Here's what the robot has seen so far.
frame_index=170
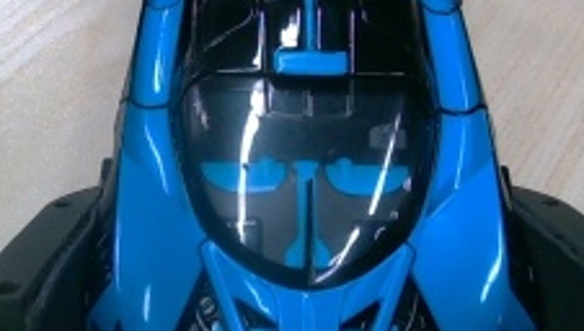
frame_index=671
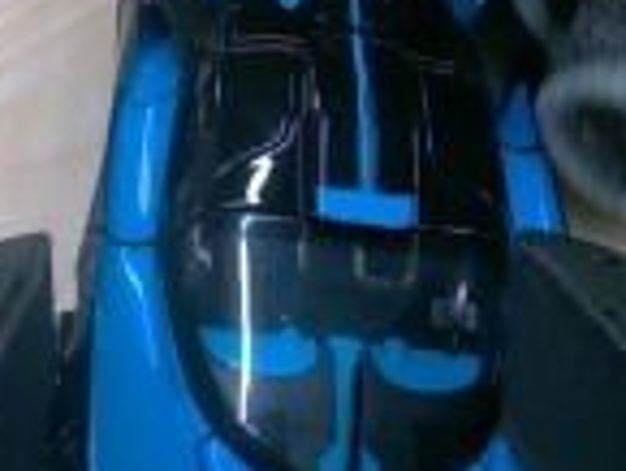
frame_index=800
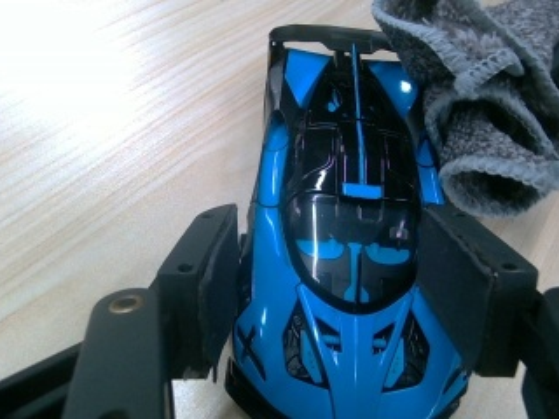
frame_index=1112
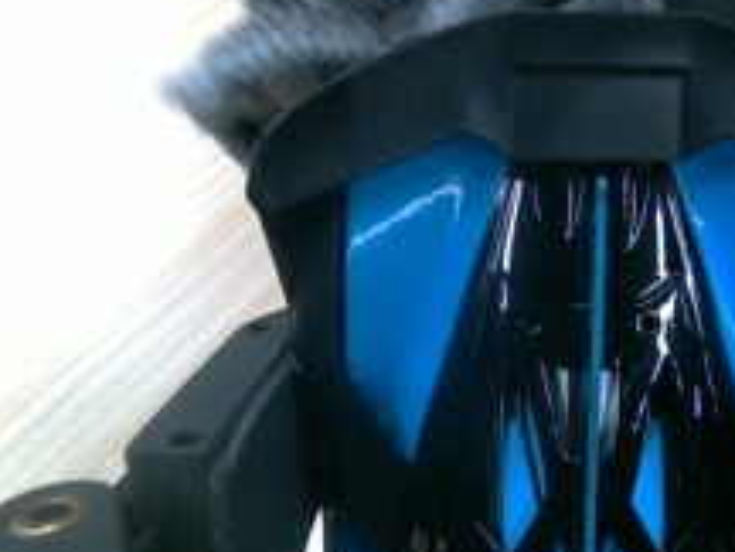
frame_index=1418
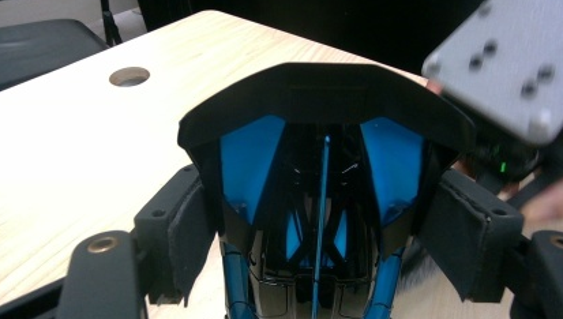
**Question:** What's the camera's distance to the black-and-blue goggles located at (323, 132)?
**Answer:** about 7.5 centimeters

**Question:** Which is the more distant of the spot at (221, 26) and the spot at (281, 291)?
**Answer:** the spot at (221, 26)

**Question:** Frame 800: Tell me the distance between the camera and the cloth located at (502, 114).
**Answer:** about 12.1 centimeters

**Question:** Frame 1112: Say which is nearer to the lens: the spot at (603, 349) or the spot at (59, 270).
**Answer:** the spot at (603, 349)

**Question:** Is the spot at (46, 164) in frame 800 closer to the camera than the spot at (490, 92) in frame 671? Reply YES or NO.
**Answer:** NO

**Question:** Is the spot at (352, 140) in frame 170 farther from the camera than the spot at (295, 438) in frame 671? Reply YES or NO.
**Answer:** NO

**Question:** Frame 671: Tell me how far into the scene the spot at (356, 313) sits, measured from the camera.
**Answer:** about 9.5 centimeters

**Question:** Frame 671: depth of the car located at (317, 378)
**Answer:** about 10.2 centimeters

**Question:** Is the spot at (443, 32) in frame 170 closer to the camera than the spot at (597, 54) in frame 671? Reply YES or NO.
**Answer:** YES

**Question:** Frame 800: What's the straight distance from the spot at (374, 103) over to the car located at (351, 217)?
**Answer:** about 4.6 centimeters

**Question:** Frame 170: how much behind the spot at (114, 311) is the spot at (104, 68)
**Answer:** about 5.6 centimeters

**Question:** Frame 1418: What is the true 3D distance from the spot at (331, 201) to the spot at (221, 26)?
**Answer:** about 50.4 centimeters

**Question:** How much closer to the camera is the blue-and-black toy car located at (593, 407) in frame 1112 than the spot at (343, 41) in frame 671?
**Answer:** 4.1 centimeters

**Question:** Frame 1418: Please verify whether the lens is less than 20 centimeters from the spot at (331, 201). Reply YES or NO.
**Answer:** YES

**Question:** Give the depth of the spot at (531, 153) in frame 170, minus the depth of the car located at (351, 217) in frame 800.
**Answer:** 3.2 centimeters

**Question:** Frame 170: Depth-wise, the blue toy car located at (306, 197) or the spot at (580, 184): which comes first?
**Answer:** the blue toy car located at (306, 197)

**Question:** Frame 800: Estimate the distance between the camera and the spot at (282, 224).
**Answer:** about 9.6 centimeters

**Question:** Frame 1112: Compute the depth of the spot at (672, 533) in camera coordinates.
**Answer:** about 6.8 centimeters

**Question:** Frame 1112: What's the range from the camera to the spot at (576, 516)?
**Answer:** about 6.9 centimeters

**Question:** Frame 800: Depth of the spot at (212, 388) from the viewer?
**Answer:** about 10.5 centimeters

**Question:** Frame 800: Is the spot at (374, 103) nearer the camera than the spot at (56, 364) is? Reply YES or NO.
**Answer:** NO

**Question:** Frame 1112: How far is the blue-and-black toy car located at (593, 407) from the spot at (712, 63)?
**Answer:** about 3.5 centimeters

